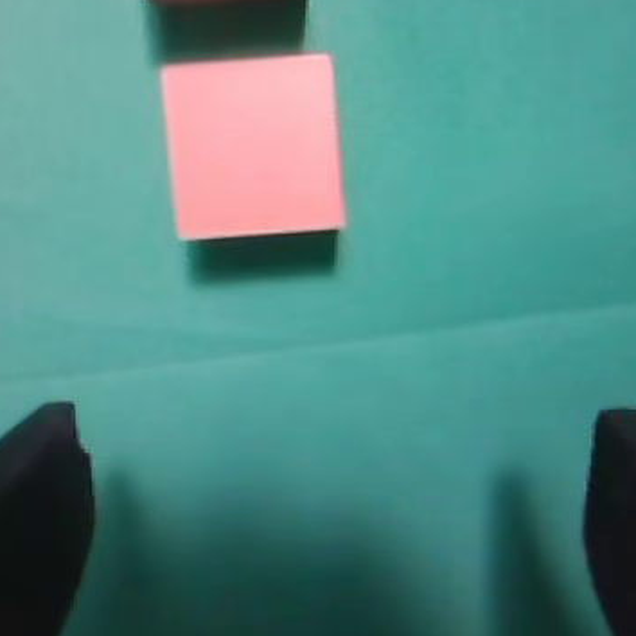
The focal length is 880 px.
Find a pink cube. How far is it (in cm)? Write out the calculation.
Position in the image: (252, 142)
Endpoints: (248, 58), (261, 235)
Span in pixels = √((261 - 248)² + (235 - 58)²) = 177 px
Real span ≈ 3.1 cm
Depth = focal length × real span / span in pixels = 880 × 3.1 / 177 = 15.4 cm
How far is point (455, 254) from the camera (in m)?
0.185
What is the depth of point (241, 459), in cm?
18.7
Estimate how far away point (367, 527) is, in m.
0.189
